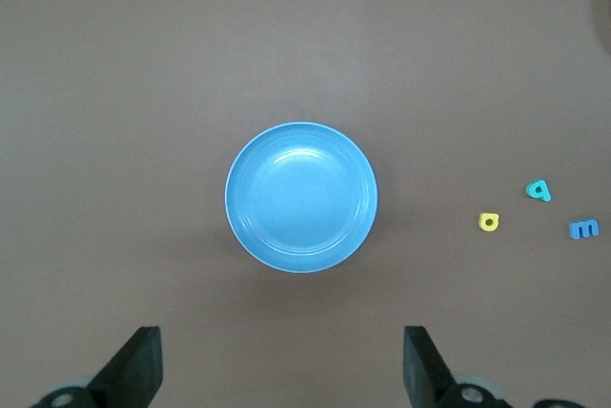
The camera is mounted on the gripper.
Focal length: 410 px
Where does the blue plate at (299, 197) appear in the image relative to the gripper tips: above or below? above
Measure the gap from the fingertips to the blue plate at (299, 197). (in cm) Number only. 38.9
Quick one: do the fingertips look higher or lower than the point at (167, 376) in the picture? higher
